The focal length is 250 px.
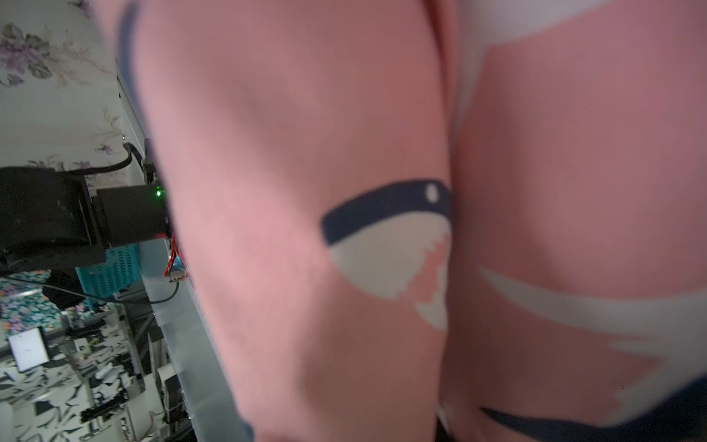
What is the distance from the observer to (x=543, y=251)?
61 millimetres

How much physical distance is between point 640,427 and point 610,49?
0.08 metres

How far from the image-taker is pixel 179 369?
53.1 centimetres

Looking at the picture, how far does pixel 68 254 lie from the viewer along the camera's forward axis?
0.833 feet

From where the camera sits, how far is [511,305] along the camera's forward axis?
0.07 metres

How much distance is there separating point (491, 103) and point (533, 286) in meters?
0.04

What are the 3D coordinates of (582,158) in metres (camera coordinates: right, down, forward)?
(0.047, -0.012, 0.050)

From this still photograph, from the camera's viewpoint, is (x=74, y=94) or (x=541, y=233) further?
(x=74, y=94)

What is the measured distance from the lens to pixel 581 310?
6.1 cm

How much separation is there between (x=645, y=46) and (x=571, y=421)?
87 millimetres

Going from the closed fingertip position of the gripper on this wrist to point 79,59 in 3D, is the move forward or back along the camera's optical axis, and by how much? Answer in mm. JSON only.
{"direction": "forward", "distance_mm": 296}

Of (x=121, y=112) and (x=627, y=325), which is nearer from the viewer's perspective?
(x=627, y=325)

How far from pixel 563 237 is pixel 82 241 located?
38.8 cm

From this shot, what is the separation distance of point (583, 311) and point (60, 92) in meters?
0.67

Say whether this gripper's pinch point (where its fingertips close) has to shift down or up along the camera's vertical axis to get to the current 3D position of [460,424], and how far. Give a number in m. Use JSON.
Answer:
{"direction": "down", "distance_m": 0.023}

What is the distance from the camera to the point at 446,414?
9.9 cm

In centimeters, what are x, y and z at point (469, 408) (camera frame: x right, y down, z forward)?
(4.3, 6.4, 9.1)

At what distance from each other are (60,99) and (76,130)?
5.0 cm

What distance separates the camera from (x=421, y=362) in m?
0.06

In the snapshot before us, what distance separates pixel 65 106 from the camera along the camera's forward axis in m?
0.42

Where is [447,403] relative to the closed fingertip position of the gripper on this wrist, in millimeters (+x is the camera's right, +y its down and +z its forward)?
(36, 16, 1)

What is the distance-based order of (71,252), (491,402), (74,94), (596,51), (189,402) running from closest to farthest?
(596,51) < (491,402) < (71,252) < (74,94) < (189,402)

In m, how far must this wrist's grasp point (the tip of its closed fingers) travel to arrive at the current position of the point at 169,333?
0.61

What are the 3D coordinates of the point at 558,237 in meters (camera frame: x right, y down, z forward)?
(0.048, 0.004, 0.057)

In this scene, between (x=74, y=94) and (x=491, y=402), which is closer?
(x=491, y=402)

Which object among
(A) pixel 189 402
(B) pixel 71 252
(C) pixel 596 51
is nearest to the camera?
(C) pixel 596 51

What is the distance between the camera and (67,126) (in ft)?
1.42
